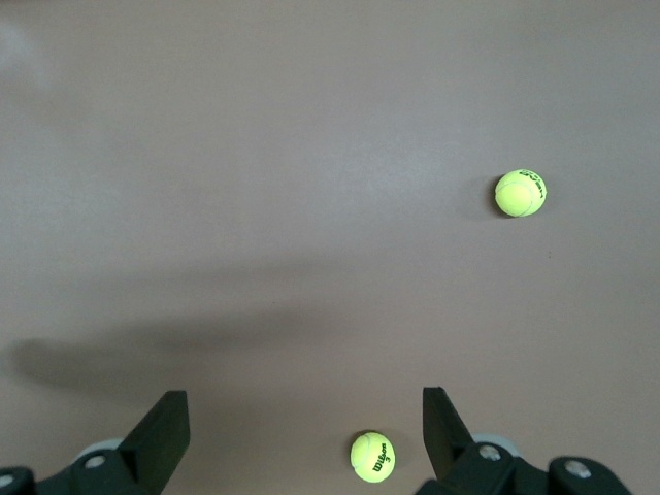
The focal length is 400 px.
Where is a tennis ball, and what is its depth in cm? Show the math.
Pixel: (521, 191)
Edges: (520, 169), (520, 216)
Size in pixels = 216 − 169 = 47 px
Real size ≈ 6.5 cm
Depth = focal length × real size ÷ size in pixels = 400 × 6.5 ÷ 47 = 55.3 cm
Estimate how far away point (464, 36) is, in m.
0.58
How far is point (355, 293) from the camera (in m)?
0.62
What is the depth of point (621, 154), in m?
0.60
